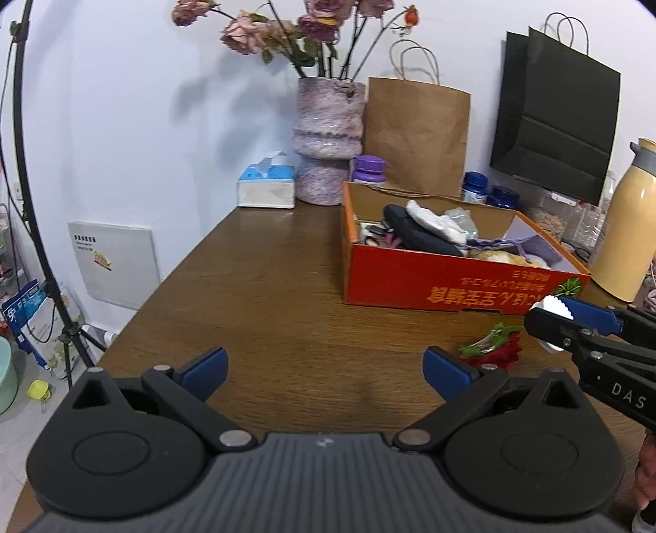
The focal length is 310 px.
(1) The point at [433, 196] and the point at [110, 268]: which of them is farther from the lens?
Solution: point at [110, 268]
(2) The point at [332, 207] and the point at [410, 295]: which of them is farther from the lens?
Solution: point at [332, 207]
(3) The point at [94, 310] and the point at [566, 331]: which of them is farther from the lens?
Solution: point at [94, 310]
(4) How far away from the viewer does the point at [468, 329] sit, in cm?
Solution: 29.7
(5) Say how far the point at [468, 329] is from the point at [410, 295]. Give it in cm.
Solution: 7.4
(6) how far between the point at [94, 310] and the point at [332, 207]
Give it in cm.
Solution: 110.8
